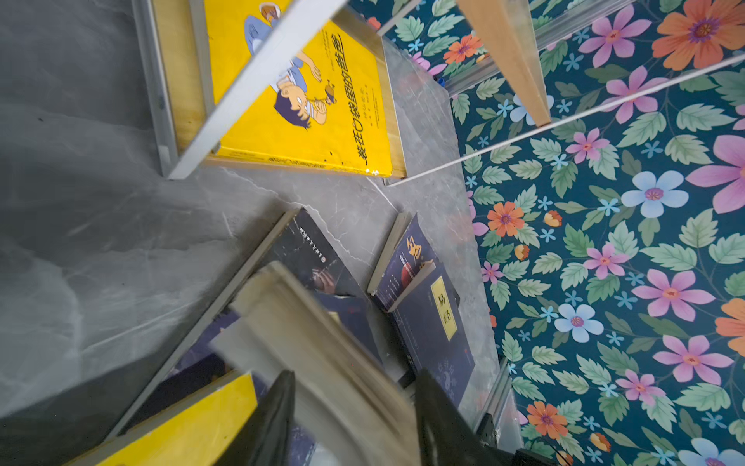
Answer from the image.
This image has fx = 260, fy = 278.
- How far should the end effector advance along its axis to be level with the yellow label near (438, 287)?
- 26 cm
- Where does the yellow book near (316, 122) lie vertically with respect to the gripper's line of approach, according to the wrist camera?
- Up 7 cm
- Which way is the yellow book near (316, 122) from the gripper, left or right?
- Left
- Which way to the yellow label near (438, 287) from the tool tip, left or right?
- Right
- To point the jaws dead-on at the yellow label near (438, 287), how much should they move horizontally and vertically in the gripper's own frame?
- Right 13 cm and down 15 cm
